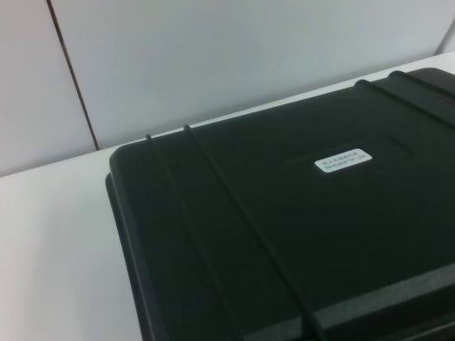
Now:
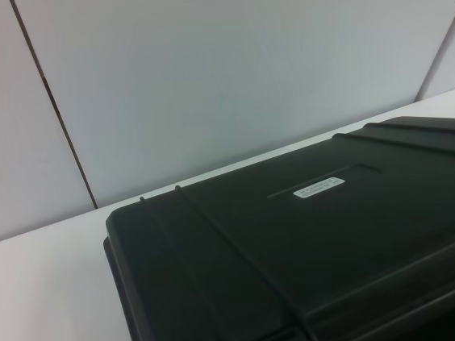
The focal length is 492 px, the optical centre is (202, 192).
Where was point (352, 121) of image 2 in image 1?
[373, 70]
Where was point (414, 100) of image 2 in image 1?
[434, 53]
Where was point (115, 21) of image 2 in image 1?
out of view
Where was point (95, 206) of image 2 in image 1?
[97, 147]
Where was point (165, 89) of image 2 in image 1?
[177, 19]
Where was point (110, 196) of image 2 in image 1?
[113, 137]
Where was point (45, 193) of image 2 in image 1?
[45, 129]
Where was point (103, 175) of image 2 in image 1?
[107, 112]
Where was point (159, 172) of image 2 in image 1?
[166, 113]
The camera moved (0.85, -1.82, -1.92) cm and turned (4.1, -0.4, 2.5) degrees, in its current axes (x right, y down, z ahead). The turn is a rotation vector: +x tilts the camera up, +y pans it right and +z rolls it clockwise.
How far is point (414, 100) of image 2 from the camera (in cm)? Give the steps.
In image 1: (434, 53)
Lens distortion: small
Without the rotation = (434, 53) rotated by (-4.1, 0.4, -2.5) degrees = (429, 80)
Parallax in y = 80 - 100 = -20 px
Pixels from centre = 80 - 192 = -112 px
Depth = (focal length * move down - pixels from centre * move ahead) / parallax = (492 * (-1.82) - (-112) * (-1.92)) / (-20) = (-895.44 - 215.04) / (-20) = -1110.48 / (-20) = 55.5 cm
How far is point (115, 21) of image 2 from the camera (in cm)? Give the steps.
In image 1: out of view, so can't triangulate
Depth by eye: about 32.7 cm
